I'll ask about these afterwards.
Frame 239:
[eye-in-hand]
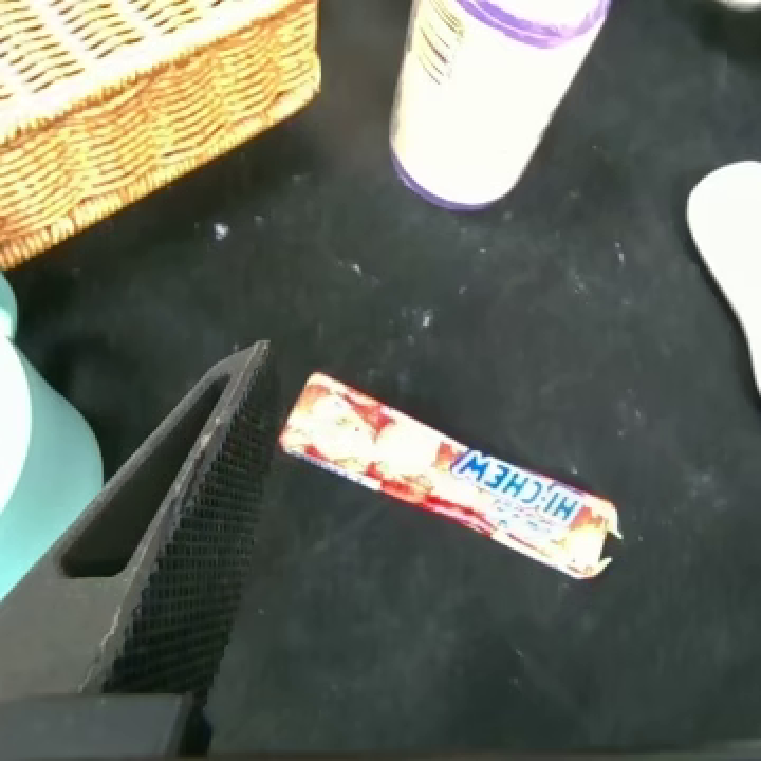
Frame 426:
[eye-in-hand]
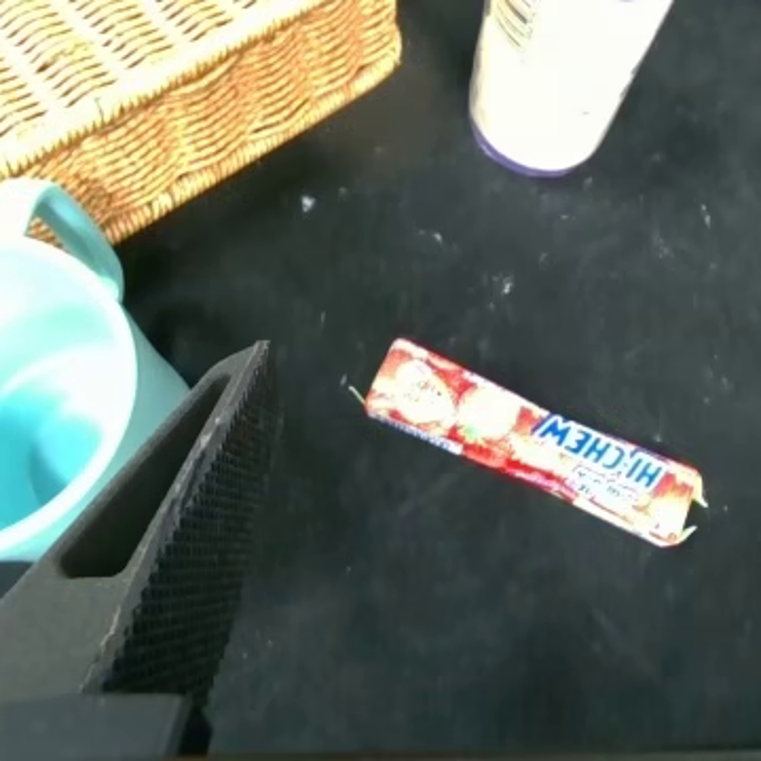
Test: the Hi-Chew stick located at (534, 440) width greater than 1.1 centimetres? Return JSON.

{"answer": true}

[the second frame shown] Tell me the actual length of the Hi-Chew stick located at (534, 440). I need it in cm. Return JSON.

{"answer_cm": 12.5}

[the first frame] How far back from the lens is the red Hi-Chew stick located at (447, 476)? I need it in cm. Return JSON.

{"answer_cm": 24.8}

